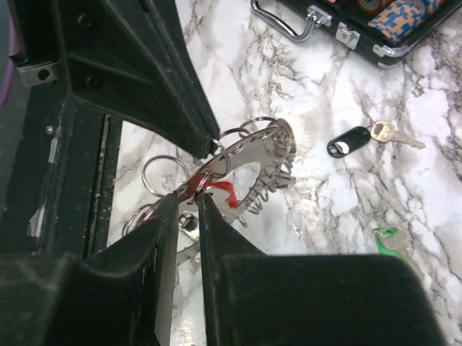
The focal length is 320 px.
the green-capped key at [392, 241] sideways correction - 7.4 inches right
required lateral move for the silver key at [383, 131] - right
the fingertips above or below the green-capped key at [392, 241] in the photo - above
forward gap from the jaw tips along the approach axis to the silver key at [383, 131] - 6.4 inches
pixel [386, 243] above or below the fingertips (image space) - below
